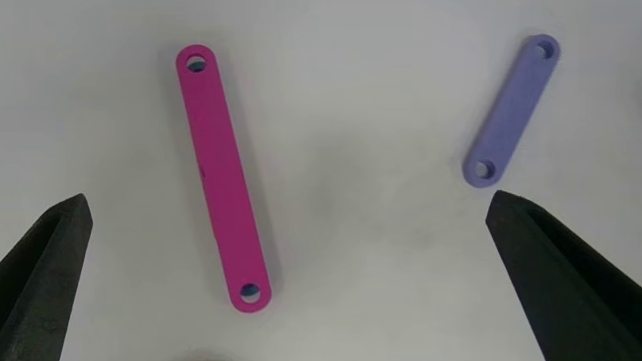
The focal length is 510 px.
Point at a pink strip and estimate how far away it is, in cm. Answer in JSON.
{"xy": [225, 191], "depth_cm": 24.1}
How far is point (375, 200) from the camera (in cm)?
25.8
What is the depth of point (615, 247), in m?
0.261
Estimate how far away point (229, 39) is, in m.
0.263
